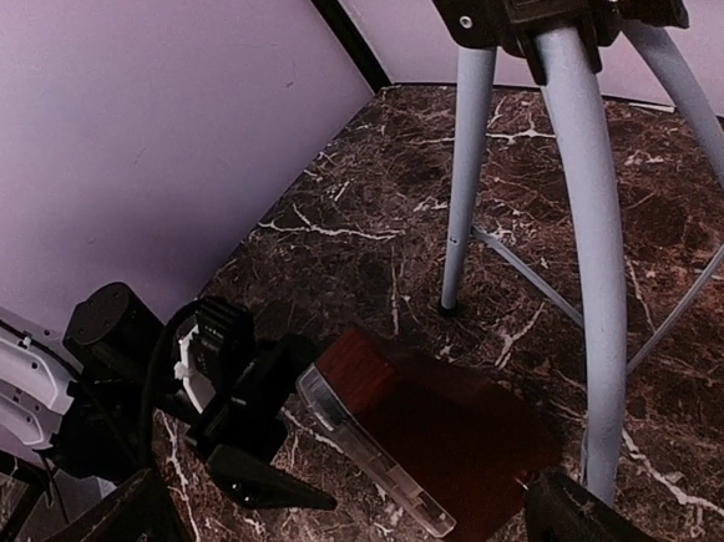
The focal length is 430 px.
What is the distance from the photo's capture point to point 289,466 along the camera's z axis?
15.08 inches

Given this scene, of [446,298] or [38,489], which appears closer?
[446,298]

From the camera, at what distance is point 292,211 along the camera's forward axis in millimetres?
651

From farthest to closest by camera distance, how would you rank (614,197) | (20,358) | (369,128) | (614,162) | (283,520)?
(369,128), (614,162), (283,520), (20,358), (614,197)

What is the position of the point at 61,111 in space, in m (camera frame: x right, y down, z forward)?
(-0.431, -0.235, 0.482)

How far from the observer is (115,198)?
57.4cm

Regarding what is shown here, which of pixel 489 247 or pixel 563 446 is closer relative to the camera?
pixel 563 446

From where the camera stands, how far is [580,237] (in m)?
0.10

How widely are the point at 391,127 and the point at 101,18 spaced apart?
484mm

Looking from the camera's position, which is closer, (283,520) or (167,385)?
(167,385)

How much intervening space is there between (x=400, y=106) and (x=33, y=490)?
3.288 feet

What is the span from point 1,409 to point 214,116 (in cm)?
52.7

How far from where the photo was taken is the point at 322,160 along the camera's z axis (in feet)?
2.30

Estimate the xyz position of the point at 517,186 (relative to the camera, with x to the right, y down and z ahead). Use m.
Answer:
(0.171, -0.093, 0.443)

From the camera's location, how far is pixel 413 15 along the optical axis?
0.59 metres

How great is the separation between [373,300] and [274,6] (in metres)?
0.54

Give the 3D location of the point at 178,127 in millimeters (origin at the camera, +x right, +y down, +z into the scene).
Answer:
(-286, -228, 605)

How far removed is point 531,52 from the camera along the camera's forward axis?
0.08 m

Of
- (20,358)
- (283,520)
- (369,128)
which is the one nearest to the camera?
(20,358)

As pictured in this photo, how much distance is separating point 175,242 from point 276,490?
0.52 meters

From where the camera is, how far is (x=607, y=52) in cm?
41.8

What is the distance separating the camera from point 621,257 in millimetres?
98

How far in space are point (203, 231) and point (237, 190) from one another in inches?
3.57
